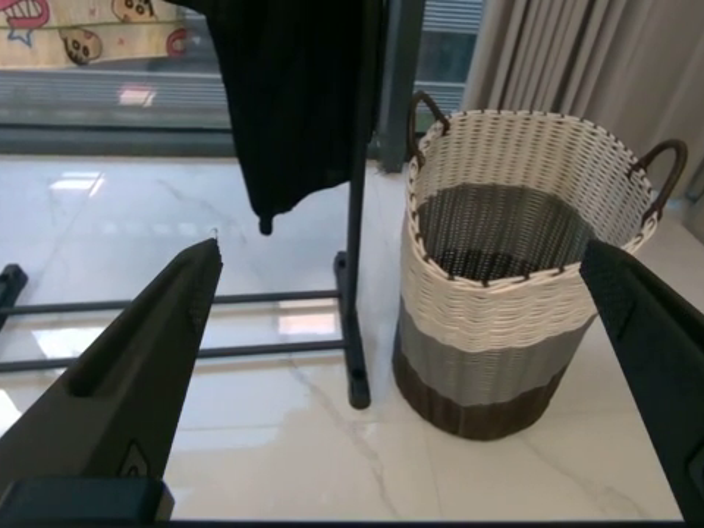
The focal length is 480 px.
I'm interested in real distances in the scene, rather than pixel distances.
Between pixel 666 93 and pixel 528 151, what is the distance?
740 mm

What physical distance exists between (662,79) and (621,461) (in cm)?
105.5

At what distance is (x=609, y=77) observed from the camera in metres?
1.247

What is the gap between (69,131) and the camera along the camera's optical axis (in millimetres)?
1395

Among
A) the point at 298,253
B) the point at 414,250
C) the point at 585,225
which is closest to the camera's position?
the point at 414,250

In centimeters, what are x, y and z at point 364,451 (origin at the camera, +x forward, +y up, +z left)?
(82.6, -32.6, -2.3)

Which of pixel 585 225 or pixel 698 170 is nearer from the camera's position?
pixel 585 225

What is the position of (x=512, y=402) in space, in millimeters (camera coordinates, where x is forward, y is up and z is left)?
(750, -221, -257)

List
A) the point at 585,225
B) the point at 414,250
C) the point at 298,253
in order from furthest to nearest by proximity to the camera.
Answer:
the point at 298,253 > the point at 585,225 > the point at 414,250

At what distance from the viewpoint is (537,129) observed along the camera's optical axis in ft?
2.897

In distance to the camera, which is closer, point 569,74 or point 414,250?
point 414,250

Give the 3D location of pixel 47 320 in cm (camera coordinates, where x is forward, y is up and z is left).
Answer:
(97.3, -11.5, 61.9)

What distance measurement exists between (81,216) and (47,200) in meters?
0.120

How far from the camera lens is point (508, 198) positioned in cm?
94.3

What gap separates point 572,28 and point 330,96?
80.4cm

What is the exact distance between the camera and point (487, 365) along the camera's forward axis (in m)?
0.638

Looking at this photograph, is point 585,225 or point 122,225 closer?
point 585,225

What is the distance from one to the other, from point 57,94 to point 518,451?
4.902 feet

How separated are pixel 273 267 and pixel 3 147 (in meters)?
0.901

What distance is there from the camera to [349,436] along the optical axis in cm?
84.6

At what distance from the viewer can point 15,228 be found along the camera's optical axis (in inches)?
45.53

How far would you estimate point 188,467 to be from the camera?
780mm

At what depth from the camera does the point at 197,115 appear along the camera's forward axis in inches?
56.56
